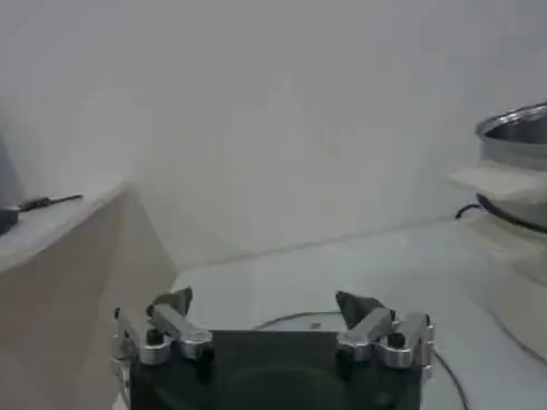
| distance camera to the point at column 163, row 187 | 0.71 meters. |
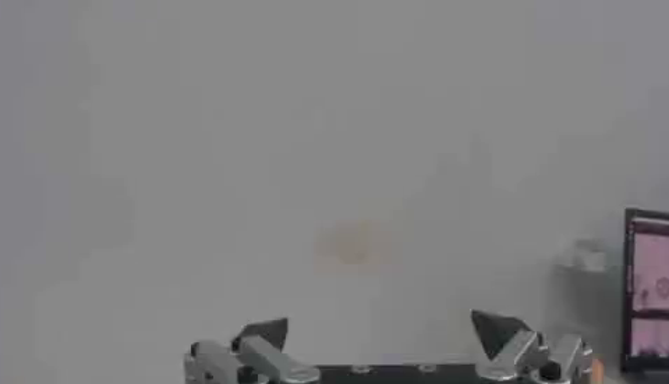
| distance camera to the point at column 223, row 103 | 0.66 meters. |
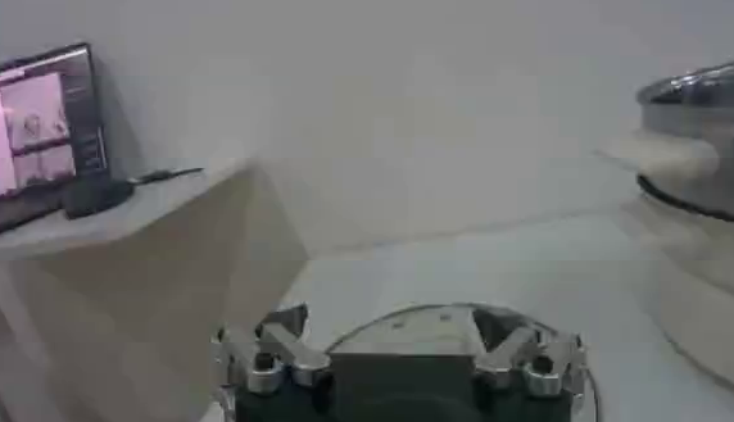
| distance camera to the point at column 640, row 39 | 0.61 meters. |
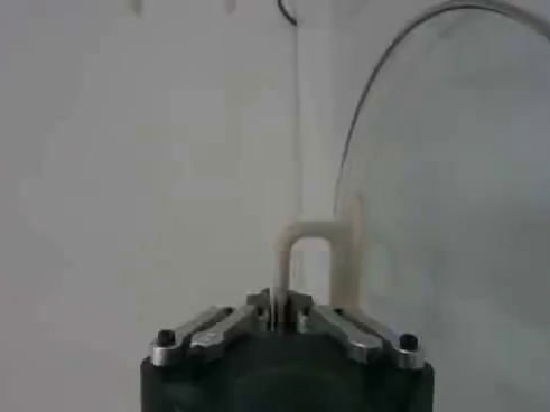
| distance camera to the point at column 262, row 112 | 0.58 meters. |
